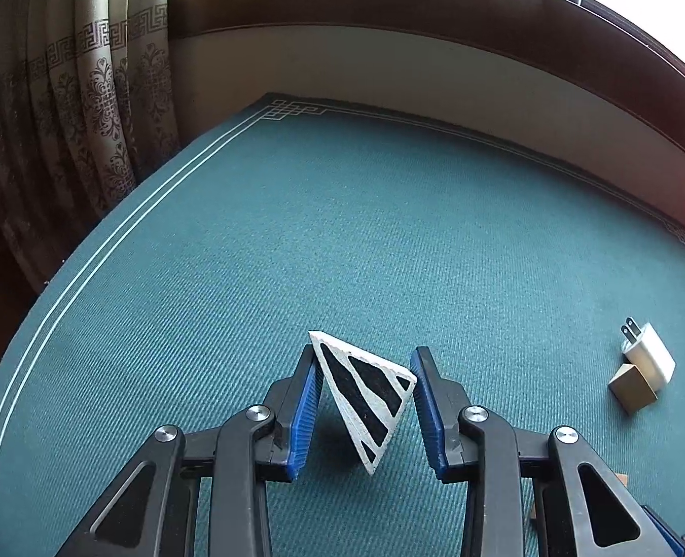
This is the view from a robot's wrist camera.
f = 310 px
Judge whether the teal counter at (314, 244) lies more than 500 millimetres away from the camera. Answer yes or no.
no

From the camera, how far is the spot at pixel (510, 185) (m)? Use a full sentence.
The spot at pixel (510, 185) appears at a camera distance of 0.275 metres.

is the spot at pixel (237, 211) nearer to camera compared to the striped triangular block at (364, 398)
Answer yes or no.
no

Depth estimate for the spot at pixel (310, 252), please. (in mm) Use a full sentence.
The distance from the camera to the spot at pixel (310, 252) is 199 millimetres.

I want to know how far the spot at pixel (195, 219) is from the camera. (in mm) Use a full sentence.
The spot at pixel (195, 219) is at a depth of 217 millimetres.

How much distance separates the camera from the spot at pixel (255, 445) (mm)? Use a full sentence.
In this image, the depth of the spot at pixel (255, 445) is roughly 71 millimetres.

